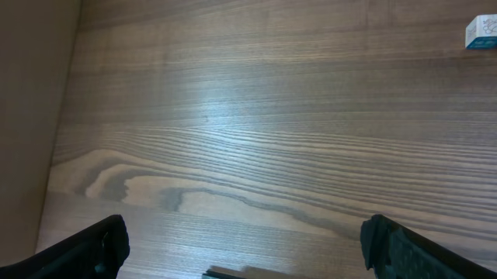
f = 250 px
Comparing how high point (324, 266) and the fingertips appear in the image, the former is lower.
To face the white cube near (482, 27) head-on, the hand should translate 301 millimeters to the right and 61 millimeters up.
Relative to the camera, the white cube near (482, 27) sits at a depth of 322 millimeters.
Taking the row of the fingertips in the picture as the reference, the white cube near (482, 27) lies above it.
